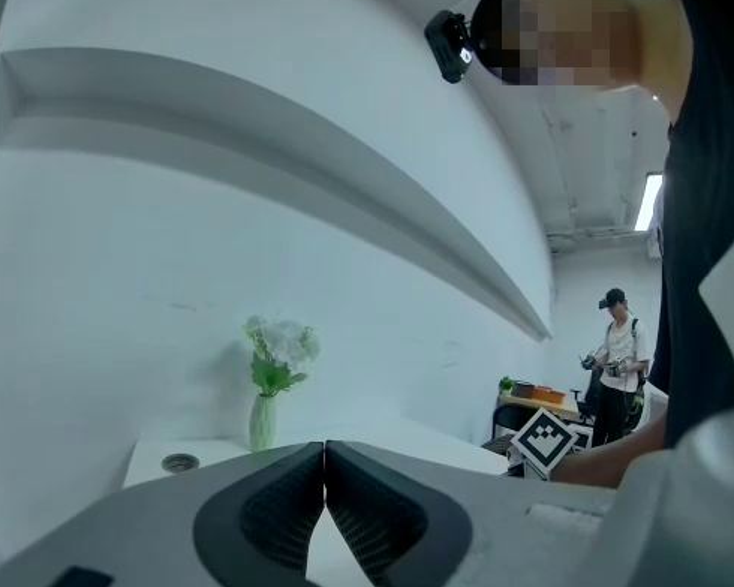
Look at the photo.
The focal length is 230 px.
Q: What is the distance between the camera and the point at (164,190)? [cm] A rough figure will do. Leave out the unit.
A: 35
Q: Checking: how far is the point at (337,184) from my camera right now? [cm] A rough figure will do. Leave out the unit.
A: 67
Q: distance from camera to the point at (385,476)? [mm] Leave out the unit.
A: 65
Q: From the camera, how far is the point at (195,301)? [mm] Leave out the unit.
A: 378
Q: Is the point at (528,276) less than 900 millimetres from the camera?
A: no
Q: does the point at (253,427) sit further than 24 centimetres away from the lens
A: yes
